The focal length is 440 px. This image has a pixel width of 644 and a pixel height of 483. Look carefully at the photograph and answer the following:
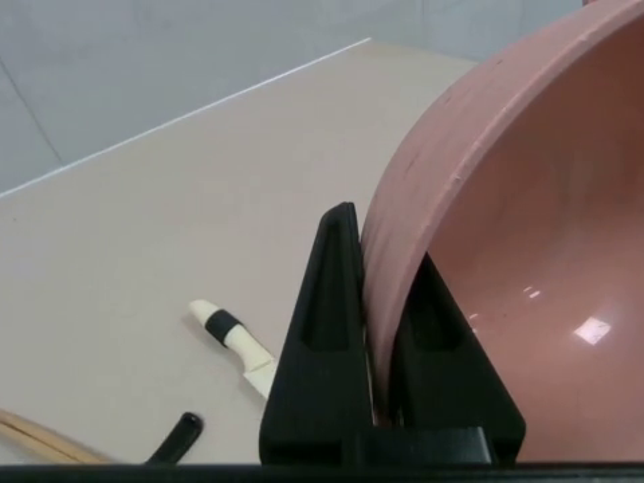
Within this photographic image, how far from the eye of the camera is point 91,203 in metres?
0.591

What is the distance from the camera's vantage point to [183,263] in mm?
468

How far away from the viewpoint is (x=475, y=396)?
0.069 m

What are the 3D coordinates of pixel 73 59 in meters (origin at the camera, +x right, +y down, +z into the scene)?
(-0.332, -0.242, 0.594)

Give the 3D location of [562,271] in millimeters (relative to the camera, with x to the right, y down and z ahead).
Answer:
(83, 10, 149)

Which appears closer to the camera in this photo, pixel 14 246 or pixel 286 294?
pixel 286 294

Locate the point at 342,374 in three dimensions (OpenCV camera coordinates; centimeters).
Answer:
(0.4, 2.3, 7.5)

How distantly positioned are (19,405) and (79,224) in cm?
26.1

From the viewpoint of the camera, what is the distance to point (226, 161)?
62.3 cm

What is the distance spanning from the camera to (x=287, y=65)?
2.671 feet

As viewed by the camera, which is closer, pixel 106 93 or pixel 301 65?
pixel 106 93

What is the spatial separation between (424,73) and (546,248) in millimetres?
689

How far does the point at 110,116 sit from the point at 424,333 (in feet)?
2.257

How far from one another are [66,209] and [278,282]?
0.349 m

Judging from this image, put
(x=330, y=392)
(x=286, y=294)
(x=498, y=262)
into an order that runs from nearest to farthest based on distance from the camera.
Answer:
(x=330, y=392) < (x=498, y=262) < (x=286, y=294)

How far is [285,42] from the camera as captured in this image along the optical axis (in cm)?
79.2

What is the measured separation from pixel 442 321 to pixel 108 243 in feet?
1.685

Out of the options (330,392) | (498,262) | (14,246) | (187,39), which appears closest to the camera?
(330,392)

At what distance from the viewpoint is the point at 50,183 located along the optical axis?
24.66 inches

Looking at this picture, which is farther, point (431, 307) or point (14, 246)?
point (14, 246)

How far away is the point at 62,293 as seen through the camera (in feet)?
1.508

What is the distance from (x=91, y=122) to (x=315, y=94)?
0.347 meters

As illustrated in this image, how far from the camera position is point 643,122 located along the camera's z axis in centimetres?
12.4
